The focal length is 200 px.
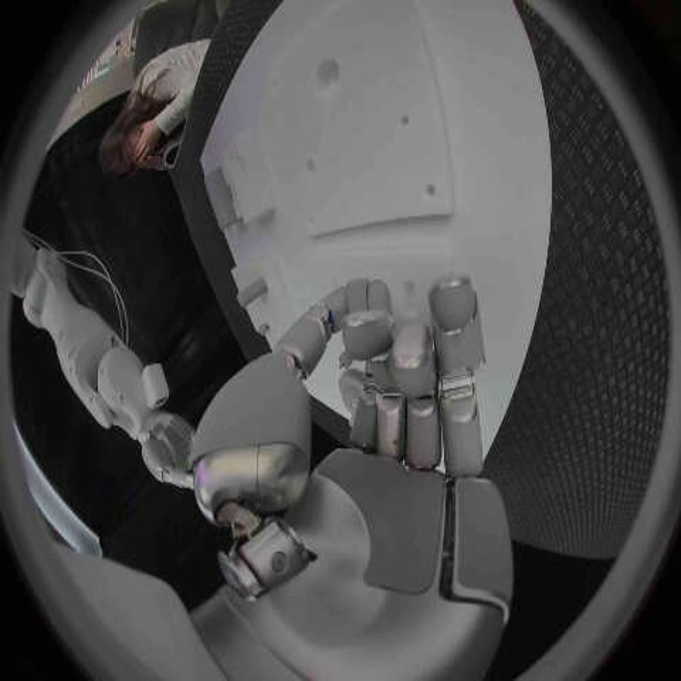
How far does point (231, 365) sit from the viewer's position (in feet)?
4.085

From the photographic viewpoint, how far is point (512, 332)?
0.090m

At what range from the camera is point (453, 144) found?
0.215 ft

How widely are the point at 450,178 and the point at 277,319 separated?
23.7 cm

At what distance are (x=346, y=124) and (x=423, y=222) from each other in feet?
0.207

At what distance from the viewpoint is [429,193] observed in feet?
0.264

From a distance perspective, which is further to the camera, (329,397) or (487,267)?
(329,397)

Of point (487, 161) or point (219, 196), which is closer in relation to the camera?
point (487, 161)

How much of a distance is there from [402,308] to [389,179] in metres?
0.065

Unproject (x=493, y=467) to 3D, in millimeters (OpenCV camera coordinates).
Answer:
(156, 107, 150)

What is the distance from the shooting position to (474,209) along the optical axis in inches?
2.97

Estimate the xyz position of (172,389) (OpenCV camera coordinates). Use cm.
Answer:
(-108.6, 25.0, 92.9)

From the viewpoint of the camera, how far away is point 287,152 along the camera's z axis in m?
0.120

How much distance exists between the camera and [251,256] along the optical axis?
0.788ft

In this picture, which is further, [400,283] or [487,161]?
[400,283]

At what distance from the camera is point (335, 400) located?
0.300 meters

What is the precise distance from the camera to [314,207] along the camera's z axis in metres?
0.128

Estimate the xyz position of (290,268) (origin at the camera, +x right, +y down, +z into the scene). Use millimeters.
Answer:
(-56, -61, 195)

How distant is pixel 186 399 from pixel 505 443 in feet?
4.937

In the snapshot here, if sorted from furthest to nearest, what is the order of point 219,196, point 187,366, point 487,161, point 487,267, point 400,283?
point 187,366 → point 219,196 → point 400,283 → point 487,267 → point 487,161

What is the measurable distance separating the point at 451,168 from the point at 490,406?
13.6cm

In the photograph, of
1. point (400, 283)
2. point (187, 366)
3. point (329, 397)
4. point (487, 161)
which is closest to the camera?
point (487, 161)

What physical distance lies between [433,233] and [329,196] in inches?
2.71
